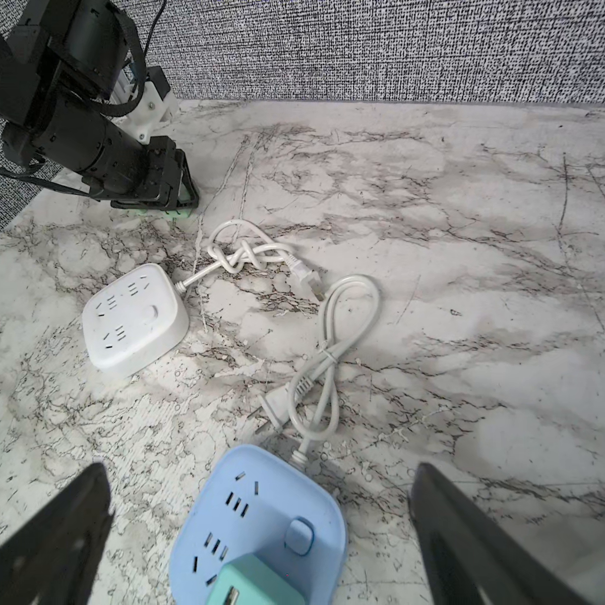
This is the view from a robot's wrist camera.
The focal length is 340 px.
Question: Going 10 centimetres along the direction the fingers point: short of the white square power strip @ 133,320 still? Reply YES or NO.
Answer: YES

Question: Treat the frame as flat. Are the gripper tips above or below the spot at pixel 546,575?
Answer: above

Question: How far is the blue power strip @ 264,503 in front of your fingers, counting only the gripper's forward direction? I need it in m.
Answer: 0.079 metres

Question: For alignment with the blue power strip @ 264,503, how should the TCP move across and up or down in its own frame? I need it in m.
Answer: left: 0.001 metres; down: 0.127 metres

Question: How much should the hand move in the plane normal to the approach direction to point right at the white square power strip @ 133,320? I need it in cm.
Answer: left: 13.5 centimetres; down: 8.7 centimetres

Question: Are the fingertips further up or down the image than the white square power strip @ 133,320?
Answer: down

